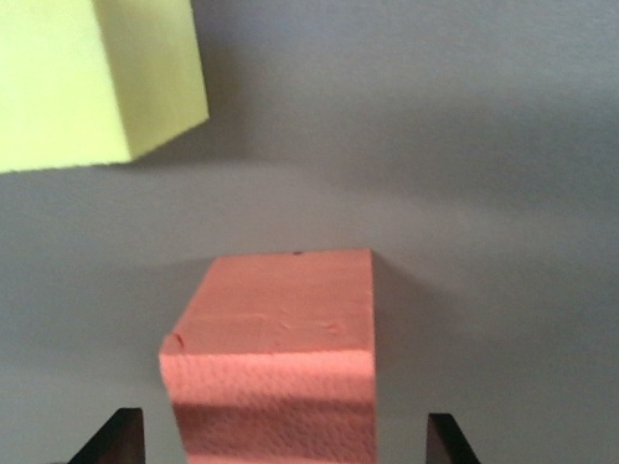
| the point at column 25, row 345 distance from viewpoint | 212 mm |
| depth separation the point at column 418, row 75 to the point at column 47, row 319 | 50 mm |
| the point at column 96, row 201 camera range | 183 mm |
